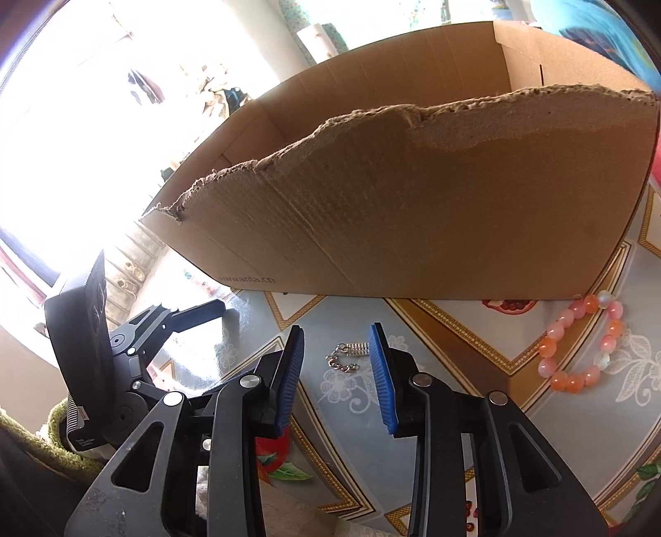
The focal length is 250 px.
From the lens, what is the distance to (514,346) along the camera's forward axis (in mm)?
104

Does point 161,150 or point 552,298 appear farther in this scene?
point 161,150

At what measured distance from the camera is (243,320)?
20.4 cm

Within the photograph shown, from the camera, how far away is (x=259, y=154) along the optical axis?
27.6 centimetres

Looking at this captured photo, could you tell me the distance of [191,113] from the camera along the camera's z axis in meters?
1.527

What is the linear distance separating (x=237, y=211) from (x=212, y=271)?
0.121 meters

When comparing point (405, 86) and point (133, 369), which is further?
point (405, 86)

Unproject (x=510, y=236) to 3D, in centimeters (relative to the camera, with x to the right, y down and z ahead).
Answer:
(6.4, -1.3, 7.7)

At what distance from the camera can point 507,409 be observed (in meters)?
0.060

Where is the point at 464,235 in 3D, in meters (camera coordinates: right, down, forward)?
(0.048, -0.013, 0.086)

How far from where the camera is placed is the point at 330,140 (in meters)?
0.067

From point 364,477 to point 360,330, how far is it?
89 millimetres

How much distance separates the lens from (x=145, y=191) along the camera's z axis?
5.948 feet

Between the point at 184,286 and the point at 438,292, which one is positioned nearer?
the point at 438,292

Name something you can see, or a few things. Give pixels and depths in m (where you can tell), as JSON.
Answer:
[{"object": "short silver chain", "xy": [357, 349]}, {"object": "cardboard box", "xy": [413, 206], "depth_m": 0.082}]

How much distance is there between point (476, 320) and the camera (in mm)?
123

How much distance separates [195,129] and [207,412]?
2.207 meters

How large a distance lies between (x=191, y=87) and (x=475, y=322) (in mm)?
2440
